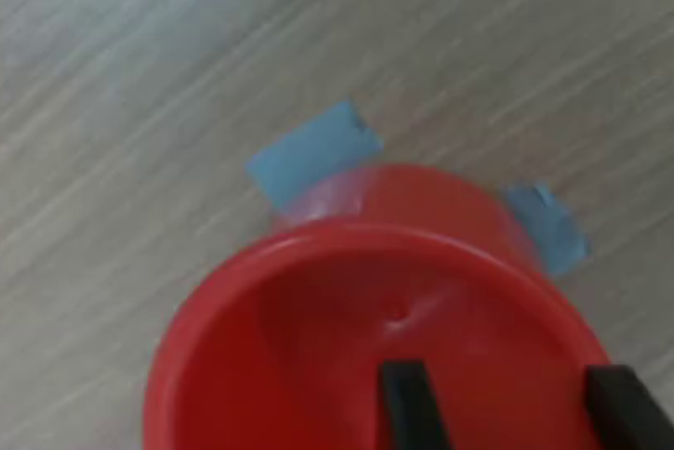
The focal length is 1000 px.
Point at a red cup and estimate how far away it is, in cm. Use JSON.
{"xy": [355, 281], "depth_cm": 26.5}
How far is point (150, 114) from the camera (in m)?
0.269
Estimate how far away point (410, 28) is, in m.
0.254
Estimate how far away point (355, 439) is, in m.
0.267
